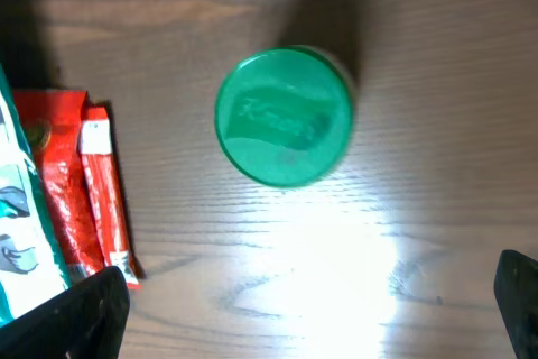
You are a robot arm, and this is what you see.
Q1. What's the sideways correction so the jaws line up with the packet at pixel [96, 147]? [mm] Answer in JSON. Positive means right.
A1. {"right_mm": -156}

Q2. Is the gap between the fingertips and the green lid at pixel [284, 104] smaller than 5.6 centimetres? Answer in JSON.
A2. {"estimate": false}

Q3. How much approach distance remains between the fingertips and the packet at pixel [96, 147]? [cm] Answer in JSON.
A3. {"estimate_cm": 17.9}

